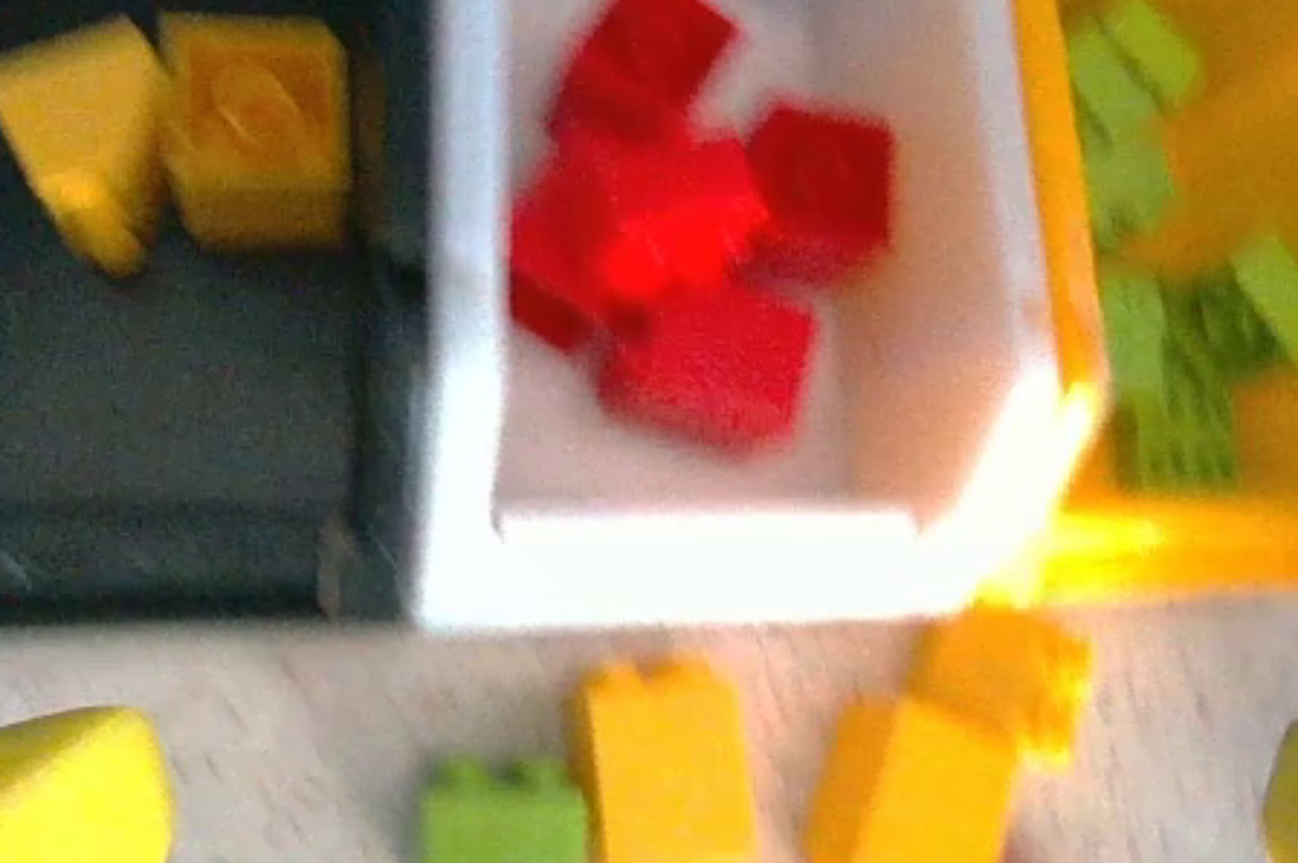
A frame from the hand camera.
Scanning the image like a line of Arabic text, which would you come to first, the yellow brick located at (x=1003, y=670) or the green lego located at (x=502, y=835)?
the yellow brick
Were the photo printed and hung upside down on a wall, which of the yellow brick located at (x=1003, y=670) or the green lego located at (x=502, y=835) would be seen nearer the ceiling?
the green lego
Starting at the yellow brick located at (x=1003, y=670) in the picture, which direction, left or right, leads horizontally to the yellow lego located at (x=656, y=737)?
left
Suppose a haze effect is added that grows stronger toward the bottom of the picture; which of the green lego located at (x=502, y=835) or the yellow brick located at (x=1003, y=670) looks hazier?
the green lego
